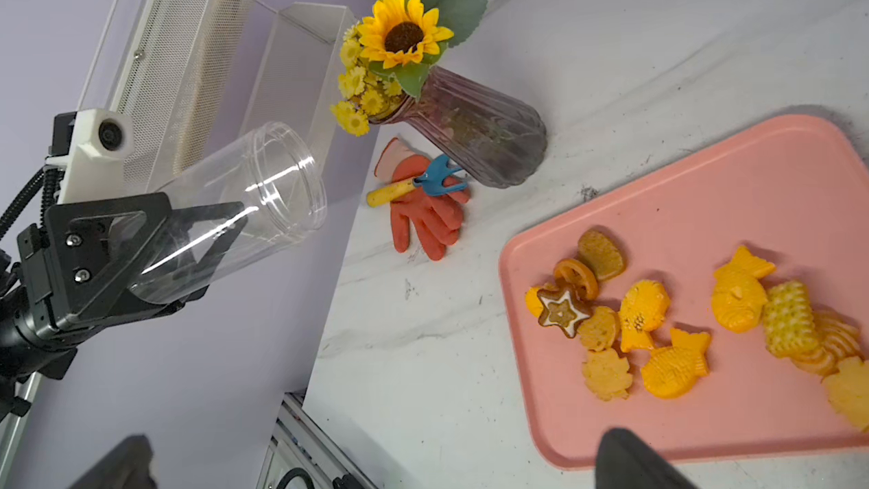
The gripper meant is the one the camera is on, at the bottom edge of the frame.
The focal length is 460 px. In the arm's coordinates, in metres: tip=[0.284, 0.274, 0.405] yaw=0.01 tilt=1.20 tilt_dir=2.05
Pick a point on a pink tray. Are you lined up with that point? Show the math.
Pink tray: at (779, 191)
Where the gripper would land, going straight down: (812, 471)
Offset right in the image ≈ 0.048 m, after correcting for the viewing angle (in raw pixels, the point is left of the landing spot)
Offset up in the image ≈ 0.181 m
Image right, in the arm's axes = (cos(yaw), sin(yaw)) = (cos(0.01), sin(0.01)) = (1.000, 0.010)
Image up, in the arm's axes = (-sin(yaw), cos(yaw)) = (-0.010, 1.000)
Move = offset right * image right + offset up * image up = 0.048 * (1.000, 0.010) + 0.181 * (-0.010, 1.000) = (0.046, 0.181) m
Goal = tip + move = (0.284, 0.274) + (0.046, 0.181) = (0.330, 0.455) m
Distance to move = sqrt(0.046^2 + 0.181^2) = 0.187 m
Lined up (within 0.02 m)? 0.187 >= 0.02, so no
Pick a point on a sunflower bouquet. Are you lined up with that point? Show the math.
Sunflower bouquet: at (427, 16)
Where the gripper would land, going straight down: (812, 471)
Offset right in the image ≈ -0.097 m
Offset up in the image ≈ 0.313 m
Image right, in the arm's axes = (cos(yaw), sin(yaw)) = (cos(0.01), sin(0.01)) = (1.000, 0.010)
Image up, in the arm's axes = (-sin(yaw), cos(yaw)) = (-0.010, 1.000)
Move = offset right * image right + offset up * image up = -0.097 * (1.000, 0.010) + 0.313 * (-0.010, 1.000) = (-0.100, 0.312) m
Goal = tip + move = (0.284, 0.274) + (-0.100, 0.312) = (0.184, 0.586) m
Distance to move = sqrt((-0.100)^2 + 0.312^2) = 0.328 m
Lined up (within 0.02 m)? 0.328 >= 0.02, so no
